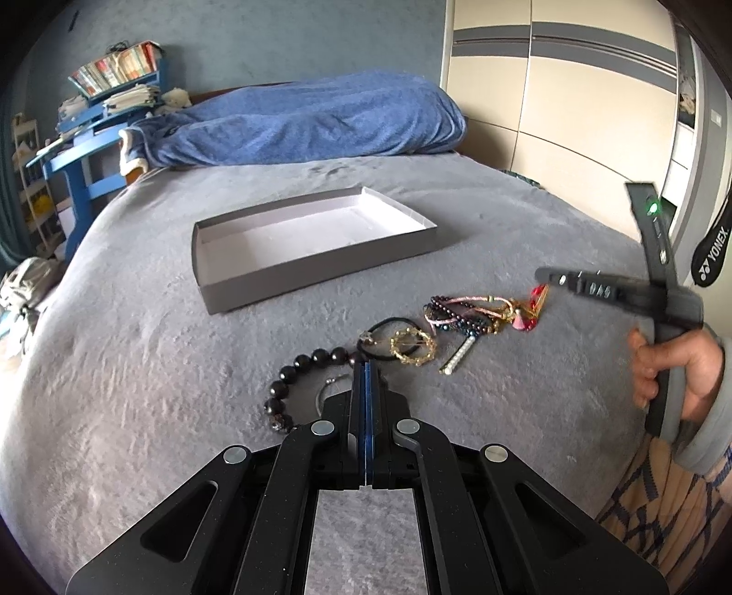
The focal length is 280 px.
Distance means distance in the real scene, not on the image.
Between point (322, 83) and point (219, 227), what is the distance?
3.625 ft

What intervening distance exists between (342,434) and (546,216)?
68.2 cm

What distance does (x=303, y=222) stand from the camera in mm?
422

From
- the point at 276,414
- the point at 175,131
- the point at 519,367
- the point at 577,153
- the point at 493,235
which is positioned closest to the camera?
the point at 276,414

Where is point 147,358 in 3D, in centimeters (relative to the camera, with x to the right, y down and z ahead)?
(-20.6, 5.2, 20.2)

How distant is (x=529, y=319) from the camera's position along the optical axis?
257mm

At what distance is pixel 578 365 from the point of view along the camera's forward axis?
0.218 m

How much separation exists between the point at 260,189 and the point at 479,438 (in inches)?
24.42

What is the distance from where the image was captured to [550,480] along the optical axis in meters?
0.135

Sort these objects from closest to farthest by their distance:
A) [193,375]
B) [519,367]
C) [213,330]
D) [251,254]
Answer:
[193,375]
[519,367]
[213,330]
[251,254]

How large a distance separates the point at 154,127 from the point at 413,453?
1281 millimetres

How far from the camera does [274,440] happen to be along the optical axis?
0.542ft

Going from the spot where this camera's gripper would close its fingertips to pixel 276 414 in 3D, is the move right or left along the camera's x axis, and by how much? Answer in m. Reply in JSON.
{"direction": "left", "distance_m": 0.061}

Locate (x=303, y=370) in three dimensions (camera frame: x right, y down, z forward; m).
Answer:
(-0.048, 0.051, 0.208)

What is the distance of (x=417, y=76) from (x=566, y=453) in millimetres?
1486

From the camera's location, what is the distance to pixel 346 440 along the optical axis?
3.01 inches

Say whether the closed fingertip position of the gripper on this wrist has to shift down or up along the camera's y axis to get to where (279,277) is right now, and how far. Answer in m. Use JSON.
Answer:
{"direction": "up", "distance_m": 0.060}

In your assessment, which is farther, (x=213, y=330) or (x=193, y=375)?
(x=213, y=330)

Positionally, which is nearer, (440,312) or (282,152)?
(440,312)

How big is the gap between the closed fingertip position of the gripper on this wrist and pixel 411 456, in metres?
0.062

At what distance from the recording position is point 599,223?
56.0 centimetres

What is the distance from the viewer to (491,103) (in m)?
1.322

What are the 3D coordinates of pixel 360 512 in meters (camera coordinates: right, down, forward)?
(-0.004, 0.121, 0.131)

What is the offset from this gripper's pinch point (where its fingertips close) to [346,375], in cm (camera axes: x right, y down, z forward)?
(-1.5, 2.1, 8.2)

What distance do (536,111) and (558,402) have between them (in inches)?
63.21

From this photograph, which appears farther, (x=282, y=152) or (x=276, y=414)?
(x=282, y=152)

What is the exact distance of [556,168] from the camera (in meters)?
1.092
